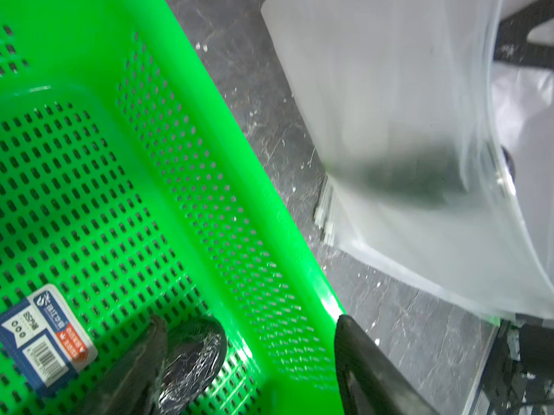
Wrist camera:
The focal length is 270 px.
side-to-side offset of the green basket located at (x=58, y=143) from fingertips
Answer in cm. Tell me briefly. -> 13.6 cm left, approximately.
In the direction the fingers point, how far is the green basket located at (x=58, y=143) ahead of the jaws, in cm? Answer in a sentence. -> The green basket located at (x=58, y=143) is 11.9 cm ahead.
For the hand to aim right at the green basket located at (x=58, y=143), up or down according to its camera? Answer in a sentence. -> Camera frame says up.
